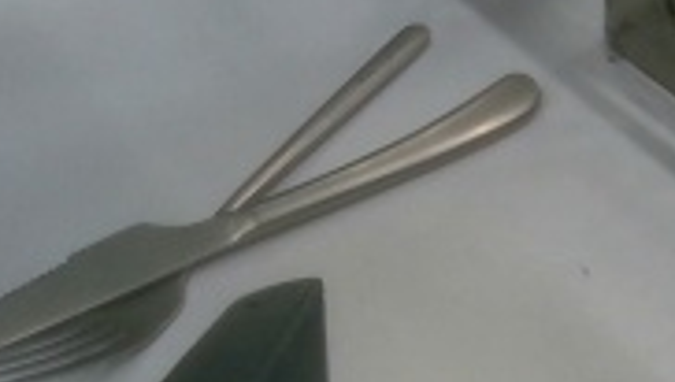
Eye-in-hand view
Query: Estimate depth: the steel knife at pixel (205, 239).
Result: around 10.7 in
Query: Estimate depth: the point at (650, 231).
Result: around 9.3 in
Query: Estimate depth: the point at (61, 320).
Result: around 10.4 in
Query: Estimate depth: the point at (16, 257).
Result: around 11.5 in
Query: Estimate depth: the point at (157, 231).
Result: around 10.9 in
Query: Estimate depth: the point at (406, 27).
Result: around 12.7 in
